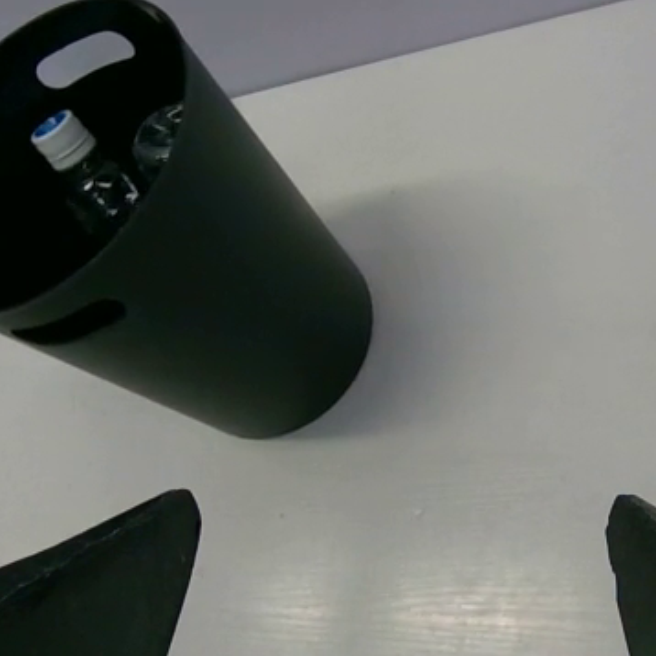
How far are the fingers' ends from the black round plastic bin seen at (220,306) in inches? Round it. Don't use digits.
eleven inches
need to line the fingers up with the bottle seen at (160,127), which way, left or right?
left
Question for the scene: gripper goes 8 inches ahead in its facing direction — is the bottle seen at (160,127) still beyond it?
yep
